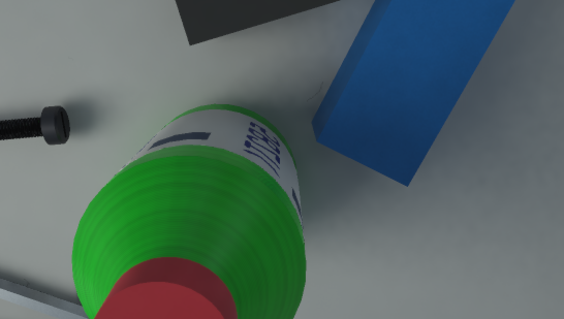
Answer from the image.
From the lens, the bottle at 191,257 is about 5.5 inches away.
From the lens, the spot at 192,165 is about 6.2 inches away.
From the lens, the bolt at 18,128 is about 9.4 inches away.
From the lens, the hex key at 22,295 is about 10.2 inches away.
